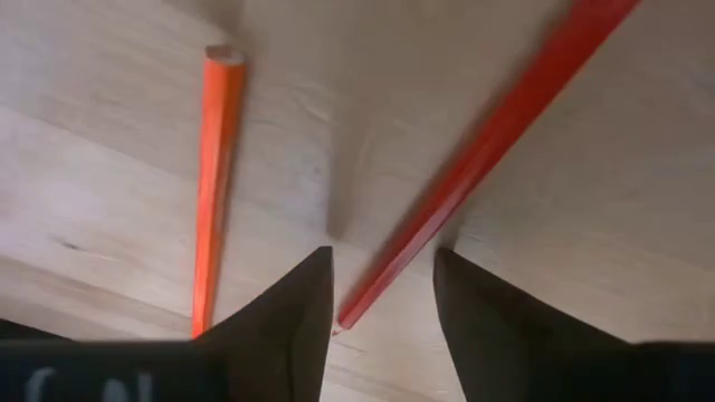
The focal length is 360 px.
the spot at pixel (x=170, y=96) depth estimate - 7.2 cm.
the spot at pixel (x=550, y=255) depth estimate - 8.9 cm.
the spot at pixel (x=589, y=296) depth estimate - 9.8 cm.
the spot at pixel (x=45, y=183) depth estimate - 9.8 cm.
